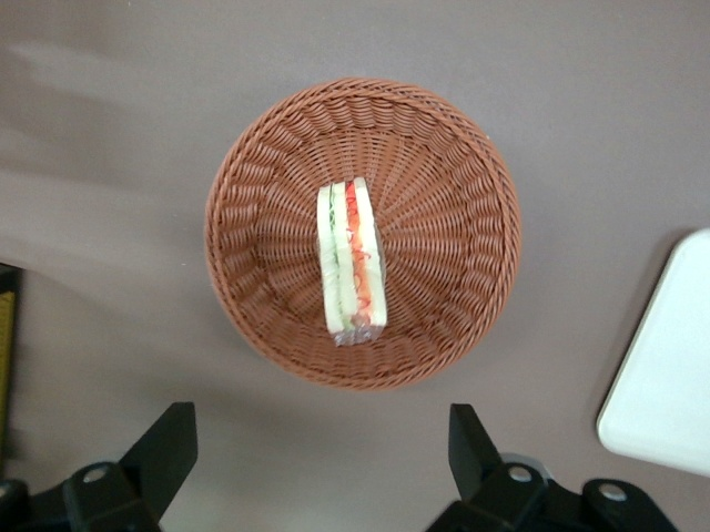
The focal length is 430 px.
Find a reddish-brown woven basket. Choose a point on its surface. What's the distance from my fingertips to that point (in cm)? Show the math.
Where the fingertips would meet: at (326, 409), depth ~ 16.3 cm
Reddish-brown woven basket: at (445, 204), depth ~ 42.9 cm
Ahead = object depth - fingertip depth = 42.9 - 16.3 = 26.6 cm
Right of the fingertips ~ 9.9 cm
Down from the fingertips ~ -12.0 cm
Total distance = sqrt(ahead**2 + right**2 + down**2) = sqrt(26.6**2 + 9.9**2 + (-12.0)**2) = 30.8 cm
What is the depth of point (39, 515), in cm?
9.7
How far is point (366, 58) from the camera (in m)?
0.414
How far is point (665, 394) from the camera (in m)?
0.483
